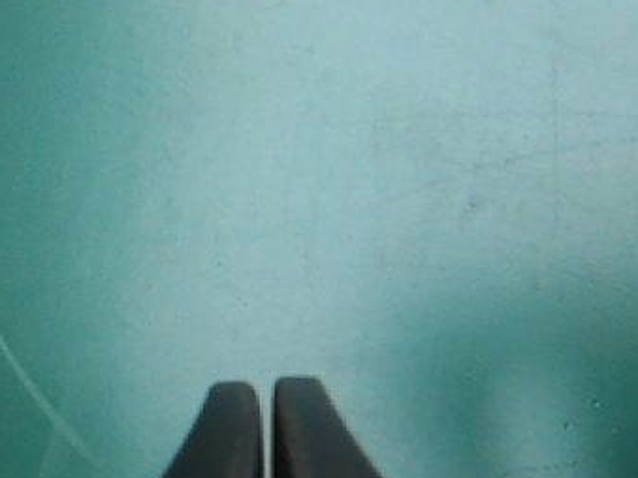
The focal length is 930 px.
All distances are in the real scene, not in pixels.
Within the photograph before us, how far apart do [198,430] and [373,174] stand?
0.762ft

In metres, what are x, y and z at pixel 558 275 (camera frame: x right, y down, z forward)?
(0.085, 0.013, 0.340)

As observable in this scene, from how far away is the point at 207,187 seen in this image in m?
0.309

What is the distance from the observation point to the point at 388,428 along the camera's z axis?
1.027 ft

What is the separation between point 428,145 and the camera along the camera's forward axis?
33.5 cm

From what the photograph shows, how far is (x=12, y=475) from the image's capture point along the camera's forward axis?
0.278m

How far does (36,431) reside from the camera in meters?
0.282

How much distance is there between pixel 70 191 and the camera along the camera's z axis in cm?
29.6

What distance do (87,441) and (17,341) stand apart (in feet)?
0.123

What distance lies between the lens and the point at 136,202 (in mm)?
302

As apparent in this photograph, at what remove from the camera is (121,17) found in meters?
0.310

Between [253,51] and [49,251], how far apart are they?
0.323 ft

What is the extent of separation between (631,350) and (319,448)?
270mm

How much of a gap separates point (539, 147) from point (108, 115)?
15.7 cm

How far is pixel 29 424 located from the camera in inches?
11.08

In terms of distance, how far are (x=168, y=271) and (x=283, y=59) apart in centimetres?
8.6

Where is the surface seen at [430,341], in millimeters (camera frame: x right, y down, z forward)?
(38, 35, 322)

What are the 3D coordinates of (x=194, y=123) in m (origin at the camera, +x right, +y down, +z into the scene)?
(-0.042, -0.039, 0.311)
